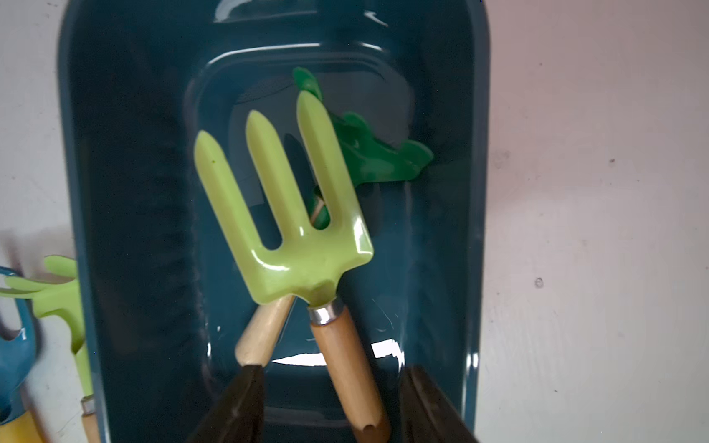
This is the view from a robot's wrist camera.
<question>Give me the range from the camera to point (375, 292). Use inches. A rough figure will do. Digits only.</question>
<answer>7</answer>
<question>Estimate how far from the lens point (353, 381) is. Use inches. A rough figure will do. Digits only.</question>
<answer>6</answer>
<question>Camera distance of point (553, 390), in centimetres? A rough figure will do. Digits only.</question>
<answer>18</answer>
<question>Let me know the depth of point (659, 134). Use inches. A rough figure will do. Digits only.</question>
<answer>6</answer>
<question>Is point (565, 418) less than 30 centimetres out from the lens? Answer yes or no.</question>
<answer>Yes</answer>
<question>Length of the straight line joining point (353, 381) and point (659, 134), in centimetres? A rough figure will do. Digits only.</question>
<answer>21</answer>
